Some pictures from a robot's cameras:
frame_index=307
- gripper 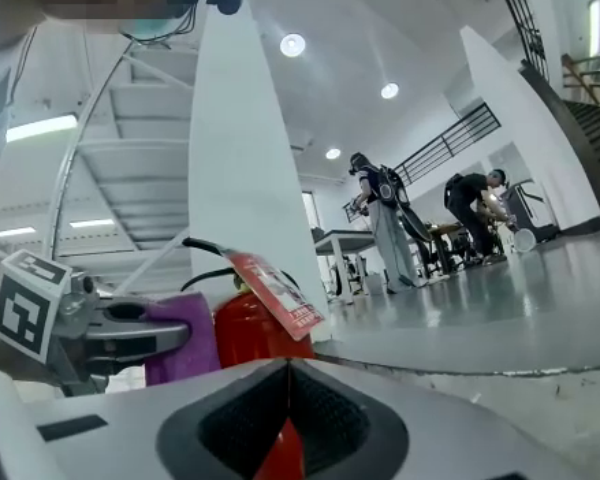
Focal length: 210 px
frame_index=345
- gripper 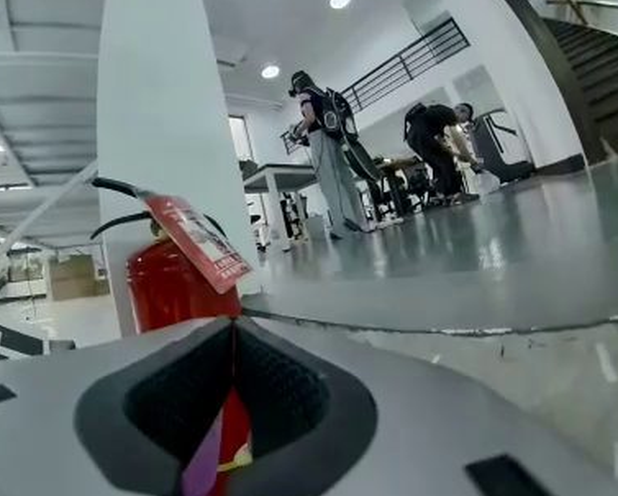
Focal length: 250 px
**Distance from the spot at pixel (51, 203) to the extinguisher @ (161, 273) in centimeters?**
44

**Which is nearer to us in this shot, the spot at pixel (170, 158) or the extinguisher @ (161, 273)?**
extinguisher @ (161, 273)

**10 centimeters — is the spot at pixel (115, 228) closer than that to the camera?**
No.

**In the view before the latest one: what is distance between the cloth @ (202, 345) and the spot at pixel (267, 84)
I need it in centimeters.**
76

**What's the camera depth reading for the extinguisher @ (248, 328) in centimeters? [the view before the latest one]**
21

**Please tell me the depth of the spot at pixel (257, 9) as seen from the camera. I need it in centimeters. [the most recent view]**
377

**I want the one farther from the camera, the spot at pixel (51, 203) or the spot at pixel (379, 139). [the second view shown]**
spot at pixel (379, 139)

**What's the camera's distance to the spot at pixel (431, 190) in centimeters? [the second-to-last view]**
524

